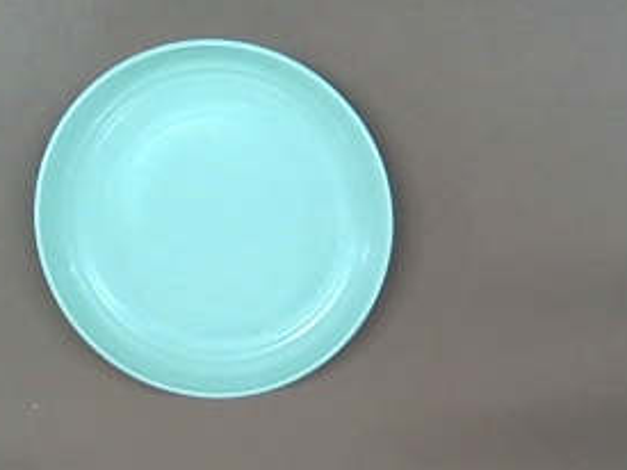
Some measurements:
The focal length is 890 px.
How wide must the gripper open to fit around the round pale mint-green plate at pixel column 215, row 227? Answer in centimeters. About 19.7cm.
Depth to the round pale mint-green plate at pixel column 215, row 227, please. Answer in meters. 0.511m, roughly.
